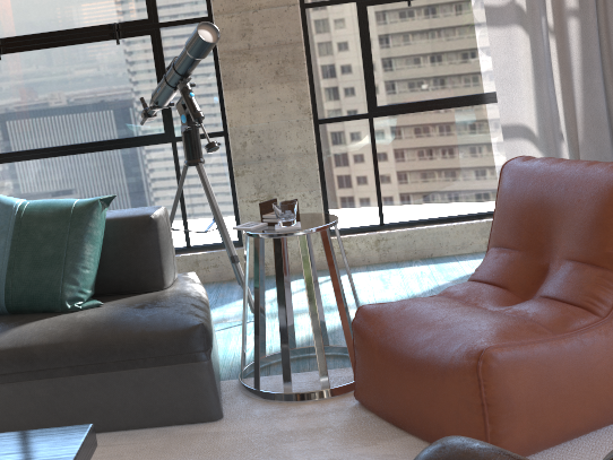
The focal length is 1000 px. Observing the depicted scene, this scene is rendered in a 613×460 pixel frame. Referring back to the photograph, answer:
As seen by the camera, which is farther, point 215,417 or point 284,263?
point 284,263

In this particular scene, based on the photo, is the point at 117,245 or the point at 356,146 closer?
the point at 117,245

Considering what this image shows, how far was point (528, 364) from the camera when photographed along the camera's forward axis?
9.62ft

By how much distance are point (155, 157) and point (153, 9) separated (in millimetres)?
805

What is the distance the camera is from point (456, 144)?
552 cm

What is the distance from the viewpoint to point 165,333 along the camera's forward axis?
11.4ft

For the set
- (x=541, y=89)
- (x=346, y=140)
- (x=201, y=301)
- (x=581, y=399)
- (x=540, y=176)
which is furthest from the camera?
(x=346, y=140)

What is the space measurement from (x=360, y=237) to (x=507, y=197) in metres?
2.03

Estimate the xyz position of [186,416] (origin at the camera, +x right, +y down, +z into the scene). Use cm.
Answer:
(-42, 65, 349)

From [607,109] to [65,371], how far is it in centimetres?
321

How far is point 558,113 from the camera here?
5.28m

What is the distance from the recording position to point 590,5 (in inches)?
201

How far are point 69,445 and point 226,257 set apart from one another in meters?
3.00

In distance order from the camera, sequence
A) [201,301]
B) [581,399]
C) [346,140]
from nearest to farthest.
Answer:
[581,399], [201,301], [346,140]

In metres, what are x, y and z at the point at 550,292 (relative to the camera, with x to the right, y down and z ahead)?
(0.78, 0.20, 3.27)

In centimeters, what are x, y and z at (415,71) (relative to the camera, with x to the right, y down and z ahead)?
(59, -85, 545)

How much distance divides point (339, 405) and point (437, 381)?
1.95 ft

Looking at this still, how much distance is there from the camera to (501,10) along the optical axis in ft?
17.0

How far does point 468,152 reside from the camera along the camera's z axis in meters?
5.53

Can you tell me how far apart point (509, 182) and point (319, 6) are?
216 cm

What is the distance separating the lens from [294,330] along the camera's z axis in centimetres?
409

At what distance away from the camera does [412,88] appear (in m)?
5.46

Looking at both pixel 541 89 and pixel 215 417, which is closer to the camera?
pixel 215 417
